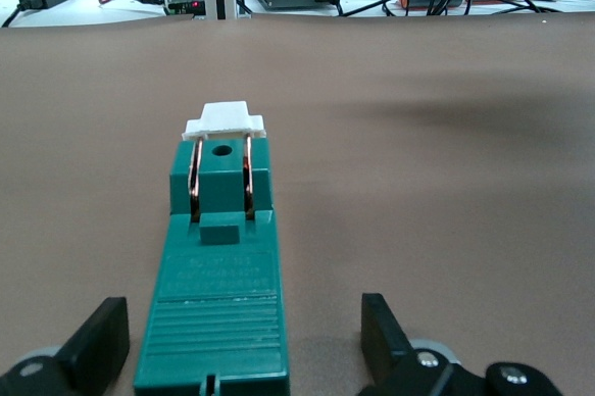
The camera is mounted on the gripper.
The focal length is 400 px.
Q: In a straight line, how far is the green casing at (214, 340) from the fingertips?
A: 4.9 cm
